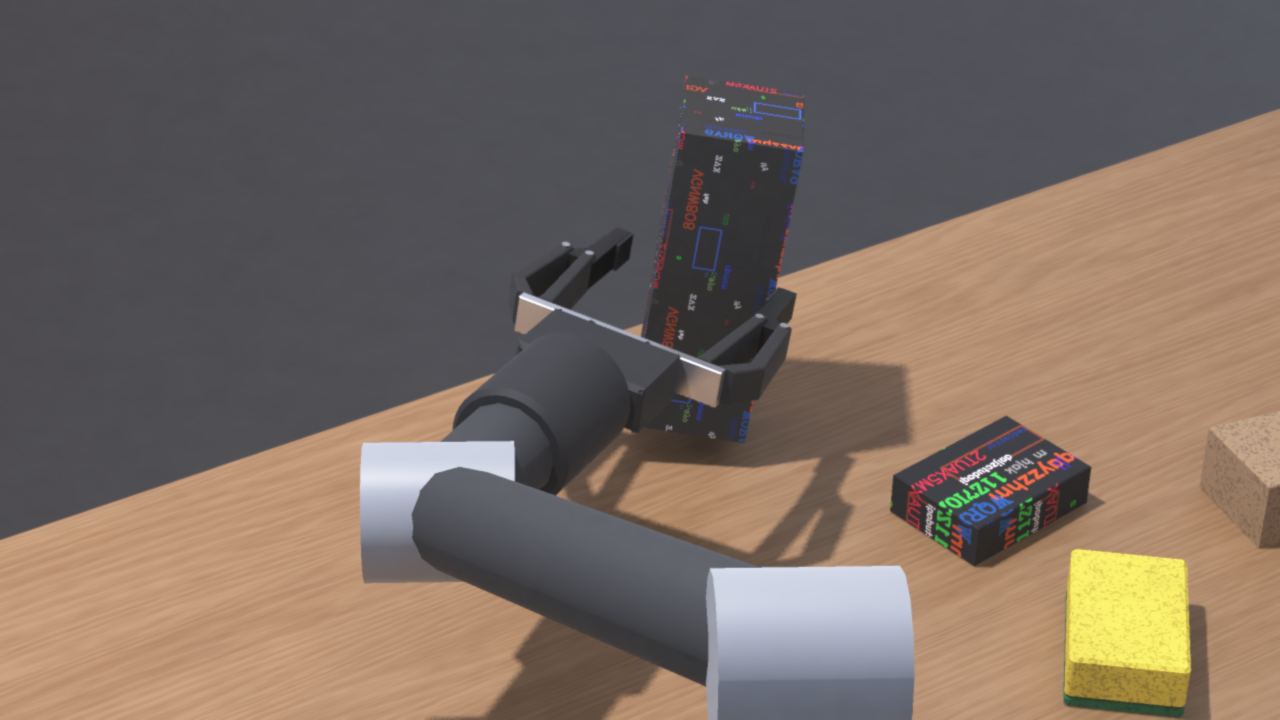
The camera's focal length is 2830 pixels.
I'm wondering how far the box @ x=990, y=490 is from the sponge @ x=1127, y=633. Answer in cm.
about 15 cm
Camera distance of the sponge @ x=1127, y=633? Answer in cm.
about 149 cm
What's the distance to pixel x=641, y=239 from the camera position? Answer in cm.
about 358 cm
Is pixel x=218, y=115 or the box @ x=990, y=490 the nearer one?
the box @ x=990, y=490
